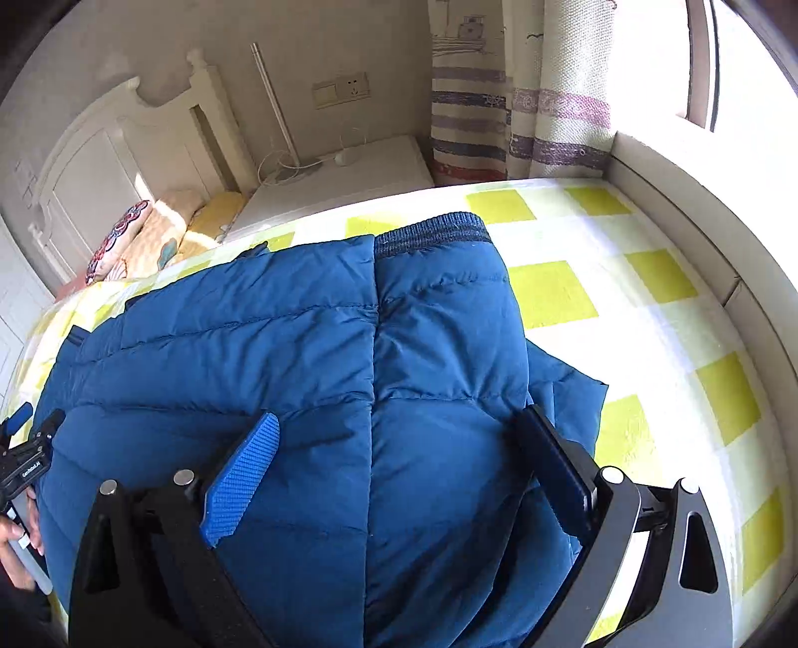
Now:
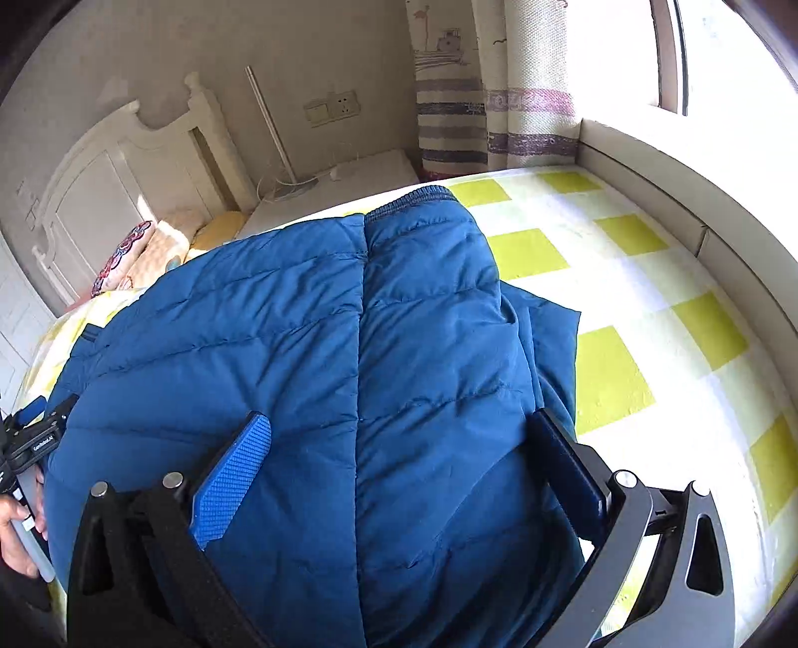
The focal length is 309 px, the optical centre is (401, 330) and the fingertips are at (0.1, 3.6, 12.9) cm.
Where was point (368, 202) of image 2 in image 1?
[378, 211]
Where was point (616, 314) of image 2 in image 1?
[641, 380]
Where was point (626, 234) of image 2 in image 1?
[656, 274]
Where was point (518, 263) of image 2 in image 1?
[542, 306]
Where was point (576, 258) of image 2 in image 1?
[604, 304]
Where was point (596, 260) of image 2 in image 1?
[625, 307]
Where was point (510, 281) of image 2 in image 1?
[533, 330]
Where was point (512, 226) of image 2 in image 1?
[537, 255]
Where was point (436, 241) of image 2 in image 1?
[459, 287]
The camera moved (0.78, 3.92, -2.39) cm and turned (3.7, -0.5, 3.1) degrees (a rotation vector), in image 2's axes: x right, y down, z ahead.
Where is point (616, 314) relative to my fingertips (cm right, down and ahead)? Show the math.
Same point in image 1: (641, 380)
Lens distortion: too large to triangulate
Estimated depth: about 15.8 cm
Right of the camera: about 13.4 cm
Down from the camera: about -1.0 cm
From the fingertips = (right, down, depth) - fingertips = (13.4, -1.0, 15.8) - (0.1, 3.6, 12.9) = (13.3, -4.6, 2.9) cm
Between the fingers? no
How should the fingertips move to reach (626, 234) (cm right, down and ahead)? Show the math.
Same point in image 1: (656, 274)
Lens distortion: too large to triangulate
Estimated depth: about 20.3 cm
Right of the camera: about 19.2 cm
Down from the camera: about -8.3 cm
From the fingertips = (right, down, depth) - fingertips = (19.2, -8.3, 20.3) - (0.1, 3.6, 12.9) = (19.1, -11.9, 7.4) cm
Between the fingers? no
